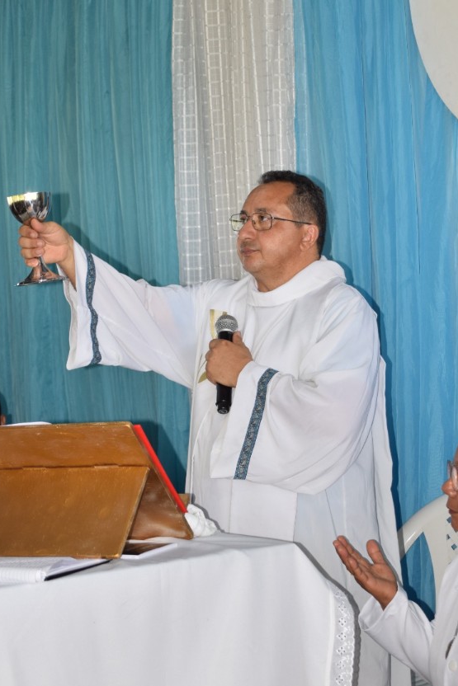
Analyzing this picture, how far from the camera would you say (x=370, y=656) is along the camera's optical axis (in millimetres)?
3464

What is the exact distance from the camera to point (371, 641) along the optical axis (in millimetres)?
3474

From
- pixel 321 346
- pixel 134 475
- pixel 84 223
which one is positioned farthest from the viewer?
pixel 84 223

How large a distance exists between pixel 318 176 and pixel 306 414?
131 cm

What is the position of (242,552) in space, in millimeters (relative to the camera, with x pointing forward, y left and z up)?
(2570, -28, -448)

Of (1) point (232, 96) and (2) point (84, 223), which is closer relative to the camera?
(1) point (232, 96)

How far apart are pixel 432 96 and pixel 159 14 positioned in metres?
1.71

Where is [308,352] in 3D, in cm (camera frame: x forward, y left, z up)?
(359, -24, -3)

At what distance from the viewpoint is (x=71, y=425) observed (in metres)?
2.60

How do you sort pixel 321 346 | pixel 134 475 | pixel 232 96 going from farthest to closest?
pixel 232 96
pixel 321 346
pixel 134 475

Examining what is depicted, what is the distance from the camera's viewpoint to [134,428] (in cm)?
253

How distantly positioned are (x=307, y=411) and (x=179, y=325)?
2.56 feet

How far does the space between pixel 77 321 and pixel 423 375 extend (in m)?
1.20

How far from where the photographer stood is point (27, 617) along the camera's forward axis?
2.31m

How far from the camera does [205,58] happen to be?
4898 mm

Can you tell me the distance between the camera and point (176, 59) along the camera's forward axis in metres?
5.02

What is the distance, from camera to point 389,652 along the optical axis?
10.5 feet

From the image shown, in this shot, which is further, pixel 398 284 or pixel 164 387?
pixel 164 387

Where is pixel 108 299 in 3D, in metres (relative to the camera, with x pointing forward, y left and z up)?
(3.75, 0.38, 0.14)

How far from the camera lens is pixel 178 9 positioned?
5014 mm

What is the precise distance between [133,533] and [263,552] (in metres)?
0.31

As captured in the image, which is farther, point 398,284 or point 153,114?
point 153,114

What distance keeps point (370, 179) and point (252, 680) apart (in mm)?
2116
